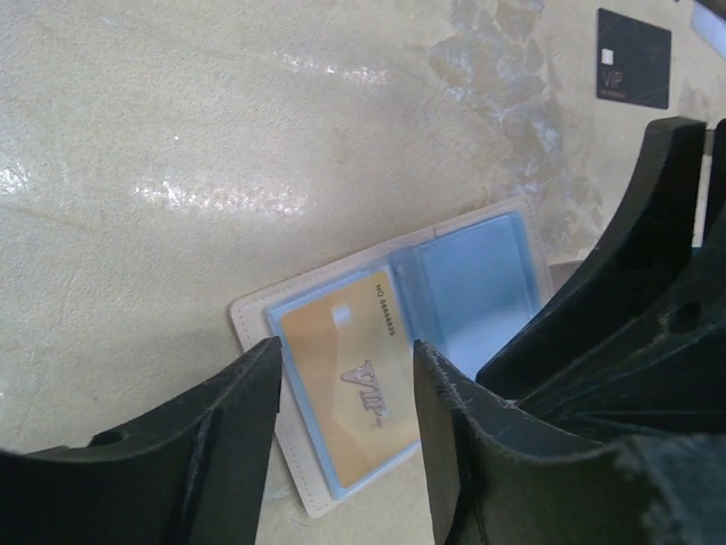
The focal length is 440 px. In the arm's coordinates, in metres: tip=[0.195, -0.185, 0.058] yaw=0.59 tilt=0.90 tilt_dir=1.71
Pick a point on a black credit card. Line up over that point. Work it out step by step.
Black credit card: pixel (633, 48)
Where the gripper would land: (298, 328)
Error right in the picture ~ 0.231 m
Error up in the picture ~ 0.168 m
Picture right, in the arm's axes = (cos(yaw), sin(yaw)) = (cos(0.59), sin(0.59)) = (0.831, 0.556)
Picture up, in the arm's axes = (-sin(yaw), cos(yaw)) = (-0.556, 0.831)
Move = error right * picture right + error up * picture up = 0.231 * (0.831, 0.556) + 0.168 * (-0.556, 0.831) = (0.099, 0.268) m
New position = tip + move = (0.195, -0.185) + (0.099, 0.268) = (0.294, 0.083) m
Length of the move = sqrt(0.099**2 + 0.268**2) = 0.286 m
Lined up before moving (within 0.02 m)? 0.286 >= 0.02, so no
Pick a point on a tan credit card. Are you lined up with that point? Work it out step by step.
Tan credit card: pixel (346, 340)
Where the gripper would land: (298, 328)
Error right in the picture ~ 0.023 m
Error up in the picture ~ -0.007 m
Picture right, in the arm's axes = (cos(yaw), sin(yaw)) = (cos(0.59), sin(0.59)) = (0.831, 0.556)
Picture up, in the arm's axes = (-sin(yaw), cos(yaw)) = (-0.556, 0.831)
Move = error right * picture right + error up * picture up = 0.023 * (0.831, 0.556) + (-0.007) * (-0.556, 0.831) = (0.023, 0.007) m
New position = tip + move = (0.195, -0.185) + (0.023, 0.007) = (0.218, -0.178) m
Length of the move = sqrt(0.023**2 + 0.007**2) = 0.024 m
Lined up (within 0.02 m)? 0.024 >= 0.02, so no
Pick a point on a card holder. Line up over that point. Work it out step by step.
Card holder: pixel (457, 284)
Where the gripper would land: (298, 328)
Error right in the picture ~ 0.084 m
Error up in the picture ~ 0.016 m
Picture right, in the arm's axes = (cos(yaw), sin(yaw)) = (cos(0.59), sin(0.59)) = (0.831, 0.556)
Picture up, in the arm's axes = (-sin(yaw), cos(yaw)) = (-0.556, 0.831)
Move = error right * picture right + error up * picture up = 0.084 * (0.831, 0.556) + 0.016 * (-0.556, 0.831) = (0.061, 0.060) m
New position = tip + move = (0.195, -0.185) + (0.061, 0.060) = (0.256, -0.125) m
Length of the move = sqrt(0.061**2 + 0.060**2) = 0.086 m
Lined up before moving (within 0.02 m)? 0.086 >= 0.02, so no
